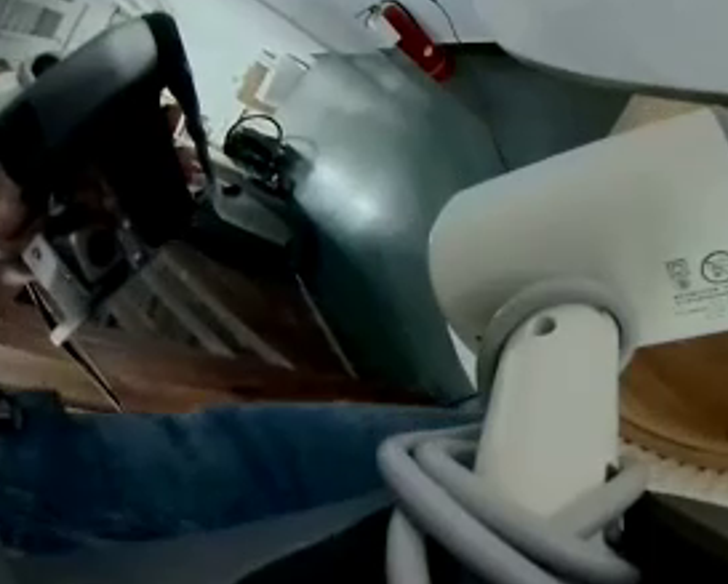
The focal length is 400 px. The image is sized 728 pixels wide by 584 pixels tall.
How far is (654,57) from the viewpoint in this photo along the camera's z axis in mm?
118

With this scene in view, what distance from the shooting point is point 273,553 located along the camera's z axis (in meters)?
0.06

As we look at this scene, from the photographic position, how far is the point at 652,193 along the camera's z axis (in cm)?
8.3

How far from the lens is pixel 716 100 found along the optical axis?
0.10 meters

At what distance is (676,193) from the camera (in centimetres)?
7.9

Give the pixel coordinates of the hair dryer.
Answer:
(628, 252)

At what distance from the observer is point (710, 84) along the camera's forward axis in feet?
0.31
